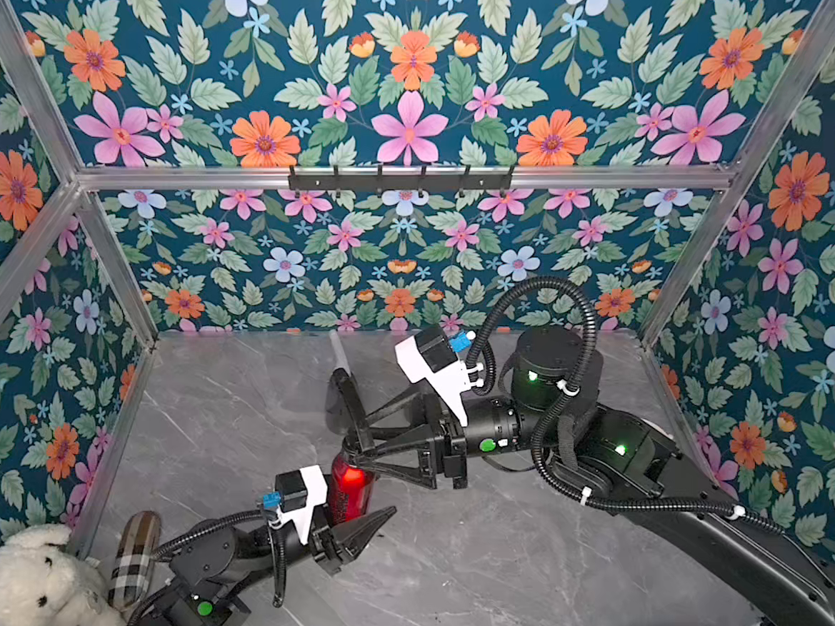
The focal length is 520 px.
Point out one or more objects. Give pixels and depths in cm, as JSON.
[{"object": "plaid cylinder pouch", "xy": [132, 569], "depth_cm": 84.8}, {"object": "black hook rail", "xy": [467, 183], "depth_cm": 93.9}, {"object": "white plush dog", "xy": [35, 594], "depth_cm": 67.8}]
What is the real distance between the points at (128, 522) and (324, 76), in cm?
81.6
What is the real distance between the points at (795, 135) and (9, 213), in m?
1.26
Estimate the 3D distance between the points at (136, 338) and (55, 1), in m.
0.67
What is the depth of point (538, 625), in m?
0.83
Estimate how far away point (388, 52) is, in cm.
80.2
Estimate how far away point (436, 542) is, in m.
0.91
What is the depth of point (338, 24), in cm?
77.2
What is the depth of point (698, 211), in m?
1.03
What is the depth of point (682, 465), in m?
0.45
